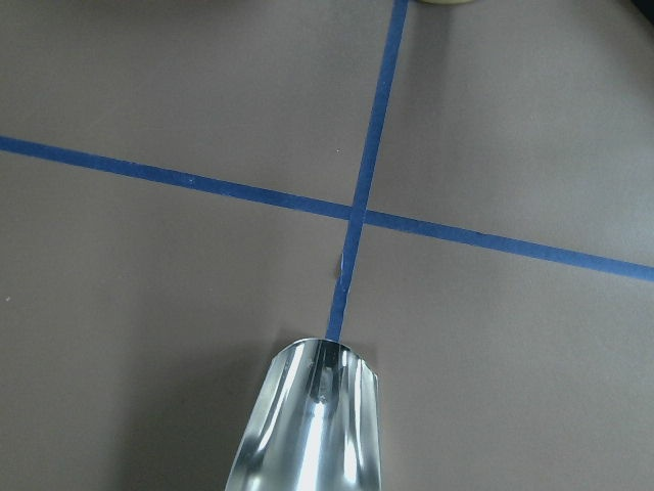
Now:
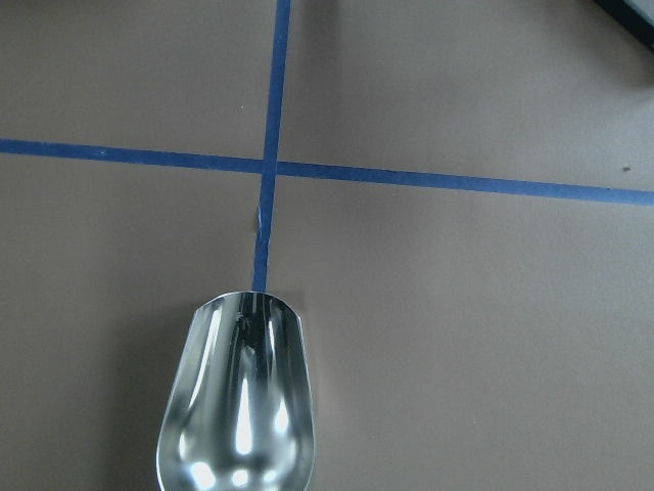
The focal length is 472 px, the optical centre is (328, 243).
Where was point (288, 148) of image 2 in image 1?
[379, 198]
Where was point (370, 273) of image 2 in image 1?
[446, 334]
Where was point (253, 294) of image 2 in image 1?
[329, 342]
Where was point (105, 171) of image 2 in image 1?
[192, 199]
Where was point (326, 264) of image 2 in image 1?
[403, 320]
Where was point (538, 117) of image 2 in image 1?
[634, 195]
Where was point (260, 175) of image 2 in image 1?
[347, 222]
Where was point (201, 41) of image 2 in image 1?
[304, 78]
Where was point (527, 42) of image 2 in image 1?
[633, 118]
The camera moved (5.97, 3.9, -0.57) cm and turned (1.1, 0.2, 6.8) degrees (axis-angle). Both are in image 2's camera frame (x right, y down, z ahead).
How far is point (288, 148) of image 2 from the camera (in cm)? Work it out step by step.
In image 1: (379, 198)
Lens distortion: small
With the camera's turn undone = (379, 198) rotated by (-1.1, -0.2, -6.8) degrees = (372, 202)
Shift in x = 372 - 288 = 84 px
Pixels from centre = 372 - 328 = 44 px
Depth = (focal length * move right - pixels from centre * move ahead) / shift = (472 * 5.97 - 44 * (-0.57)) / 84 = (2817.84 - (-25.08)) / 84 = 2842.92 / 84 = 33.8 cm
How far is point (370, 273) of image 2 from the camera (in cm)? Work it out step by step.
In image 1: (446, 334)
Lens distortion: small
With the camera's turn undone = (446, 334) rotated by (-1.1, -0.2, -6.8) degrees = (455, 329)
Shift in x = 455 - 370 = 85 px
Pixels from centre = 455 - 328 = 127 px
Depth = (focal length * move right - pixels from centre * move ahead) / shift = (472 * 5.97 - 127 * (-0.57)) / 85 = (2817.84 - (-72.39)) / 85 = 2890.23 / 85 = 34.0 cm
